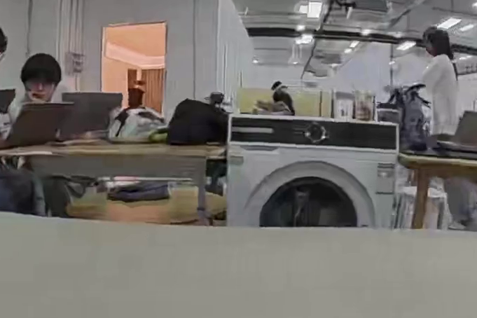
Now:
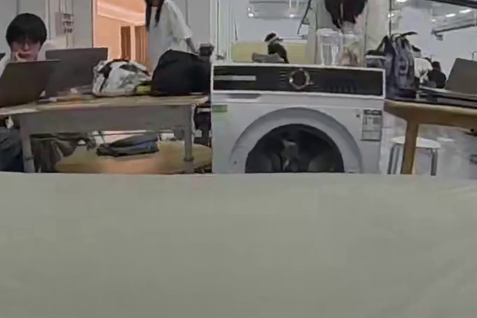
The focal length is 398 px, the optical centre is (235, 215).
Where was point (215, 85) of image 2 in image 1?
[232, 137]
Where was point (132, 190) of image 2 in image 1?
[153, 239]
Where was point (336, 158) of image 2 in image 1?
[349, 210]
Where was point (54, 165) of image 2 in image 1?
[65, 207]
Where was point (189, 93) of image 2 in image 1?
[205, 143]
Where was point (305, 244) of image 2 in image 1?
[334, 300]
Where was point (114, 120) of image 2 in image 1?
[128, 166]
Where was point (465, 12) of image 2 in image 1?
[464, 58]
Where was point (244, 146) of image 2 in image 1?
[259, 197]
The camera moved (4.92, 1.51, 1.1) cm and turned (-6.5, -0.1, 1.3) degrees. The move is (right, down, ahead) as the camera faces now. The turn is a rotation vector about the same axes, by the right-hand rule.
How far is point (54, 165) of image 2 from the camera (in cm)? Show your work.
Match in image 1: (65, 207)
Lens distortion: too large to triangulate
Estimated depth ≈ 178.9 cm
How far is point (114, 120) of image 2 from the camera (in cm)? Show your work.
Match in image 1: (128, 166)
Lens distortion: too large to triangulate
Estimated depth ≈ 143.1 cm
